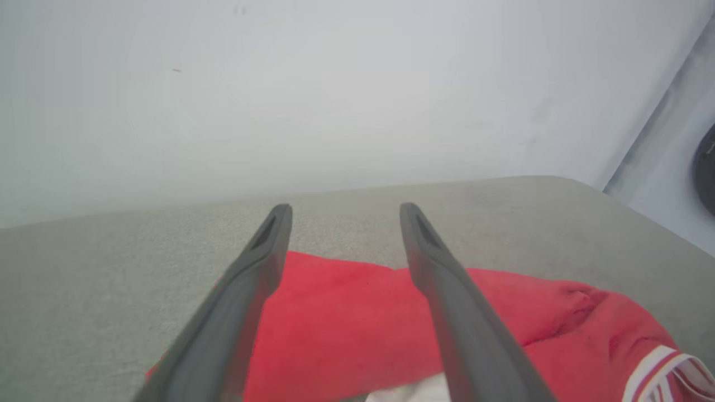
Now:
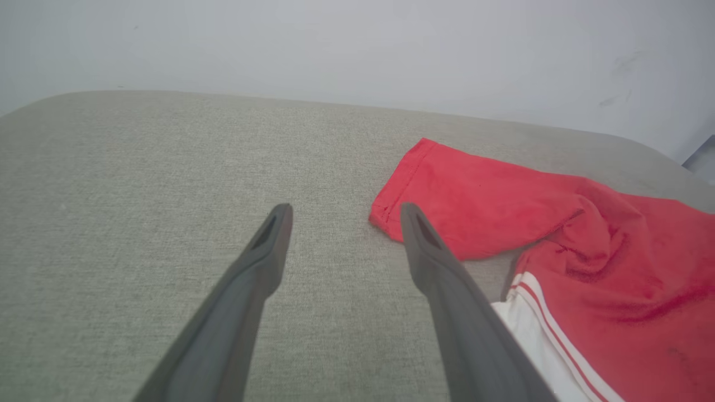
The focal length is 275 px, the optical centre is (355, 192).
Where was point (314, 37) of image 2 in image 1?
[268, 132]
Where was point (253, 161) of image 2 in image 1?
hidden
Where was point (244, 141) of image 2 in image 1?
[201, 282]
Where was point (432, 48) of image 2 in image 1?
[382, 127]
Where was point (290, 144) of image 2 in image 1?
hidden
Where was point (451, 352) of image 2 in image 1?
on the gripper
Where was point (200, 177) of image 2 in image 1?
[153, 346]
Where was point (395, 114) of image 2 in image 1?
[355, 209]
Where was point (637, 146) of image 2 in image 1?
[582, 196]
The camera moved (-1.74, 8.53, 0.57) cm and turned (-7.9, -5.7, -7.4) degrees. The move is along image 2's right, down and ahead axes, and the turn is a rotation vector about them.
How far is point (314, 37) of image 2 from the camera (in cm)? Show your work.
Match in image 1: (268, 132)
Lens distortion: small
Without the rotation = (268, 132) rotated by (7.9, 5.7, 7.4) degrees = (305, 84)
Disparity in y = 84 − 37 = 47 px
Pixels from centre = 84 − 192 = -108 px
Depth = (focal length × move down − pixels from centre × move ahead) / disparity = (275 × 8.53 − (-108) × 0.57) / 47 = (2345.75 − (-61.56)) / 47 = 2407.31 / 47 = 51.2 cm
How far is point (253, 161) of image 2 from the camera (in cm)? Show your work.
Match in image 1: hidden, so can't triangulate
Depth ≈ 26.2 cm
